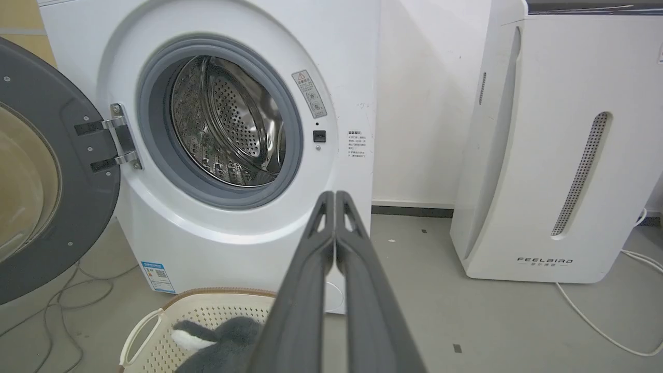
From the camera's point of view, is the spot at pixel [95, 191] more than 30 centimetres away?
yes

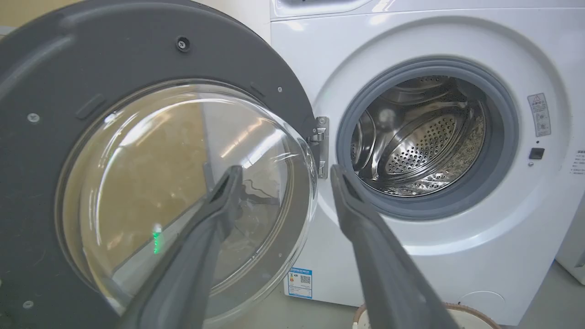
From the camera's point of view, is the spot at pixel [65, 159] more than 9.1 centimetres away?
yes

